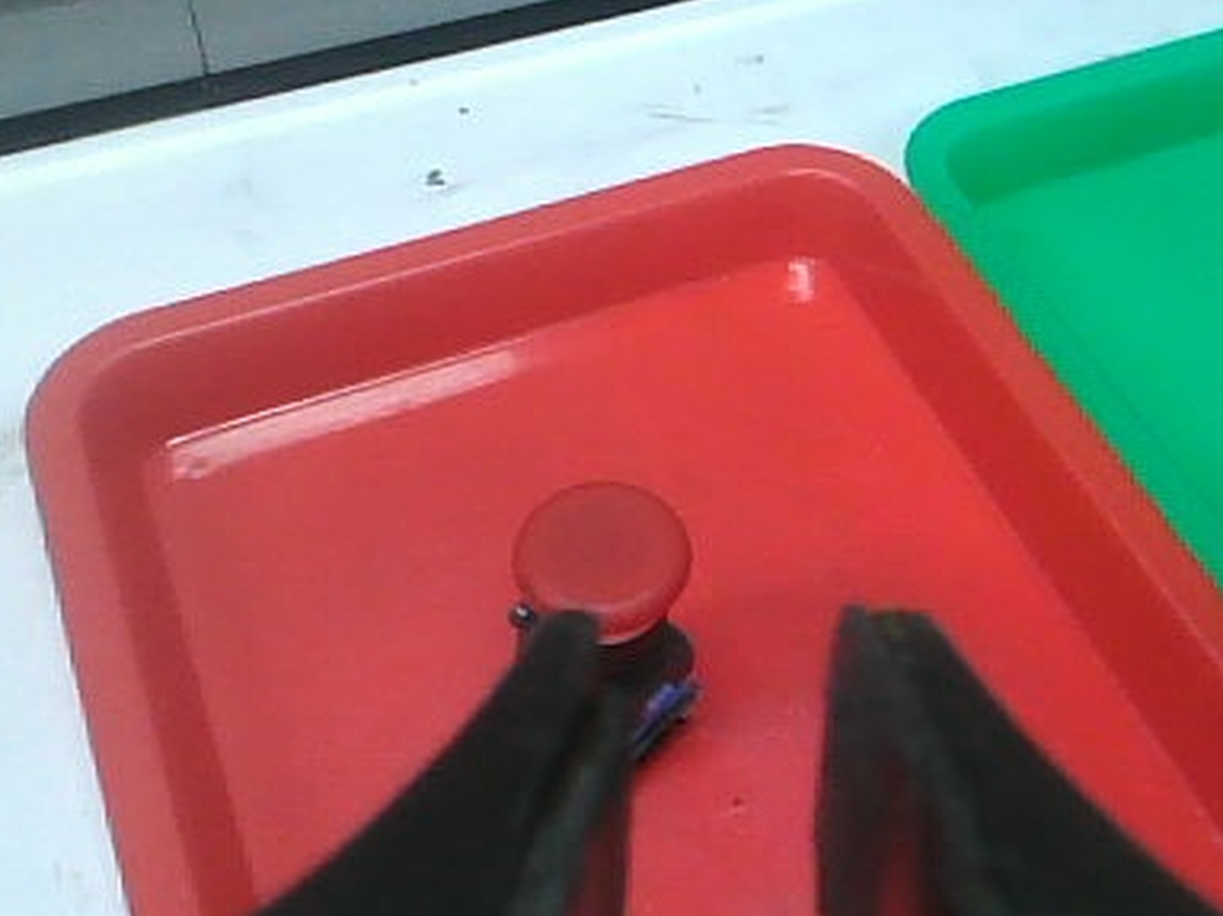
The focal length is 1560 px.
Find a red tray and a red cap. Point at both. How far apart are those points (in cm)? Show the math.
Red tray: at (295, 467), depth: about 43.7 cm
Red cap: at (598, 547), depth: about 33.6 cm
Gap across the image: about 9.4 cm
Depth gap = 43.7 - 33.6 = 10.1 cm
Straight-line distance = sqrt(gap across the image^2 + depth gap^2) = sqrt(9.4^2 + 10.1^2) = 13.8 cm
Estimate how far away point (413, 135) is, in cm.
53.6
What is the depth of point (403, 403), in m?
0.454
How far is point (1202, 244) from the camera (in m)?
0.519
